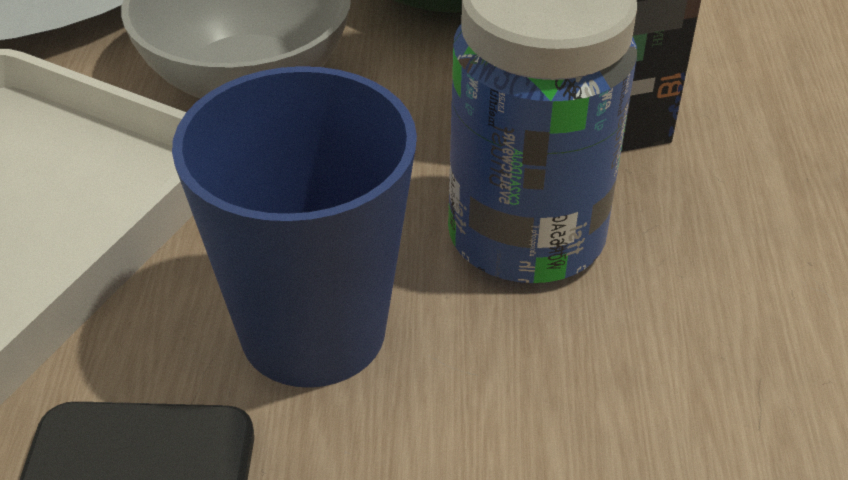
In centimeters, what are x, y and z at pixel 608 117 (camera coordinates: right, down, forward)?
(6.0, -4.0, 36.7)

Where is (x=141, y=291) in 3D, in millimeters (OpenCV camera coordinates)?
(-104, 19, 415)

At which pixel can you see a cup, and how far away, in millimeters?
(308,262), 329 millimeters

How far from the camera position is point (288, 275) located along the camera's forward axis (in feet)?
1.095

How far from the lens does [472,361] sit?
39.2 cm

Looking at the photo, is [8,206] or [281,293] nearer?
[281,293]

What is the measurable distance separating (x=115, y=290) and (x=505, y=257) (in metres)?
0.143

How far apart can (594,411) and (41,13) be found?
32.3 centimetres

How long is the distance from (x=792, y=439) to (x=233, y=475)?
0.181 metres

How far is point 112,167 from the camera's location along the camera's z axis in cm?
46.0

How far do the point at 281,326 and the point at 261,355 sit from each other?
2.5cm

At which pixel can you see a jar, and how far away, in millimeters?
(537, 132), 362 millimeters

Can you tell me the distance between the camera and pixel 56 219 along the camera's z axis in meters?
0.438

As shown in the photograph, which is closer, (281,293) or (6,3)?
(281,293)

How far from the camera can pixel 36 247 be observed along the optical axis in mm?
427

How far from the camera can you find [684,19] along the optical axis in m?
0.433

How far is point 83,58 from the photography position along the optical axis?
52.0 centimetres

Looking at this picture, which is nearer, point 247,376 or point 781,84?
point 247,376

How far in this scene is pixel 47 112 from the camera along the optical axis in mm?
486
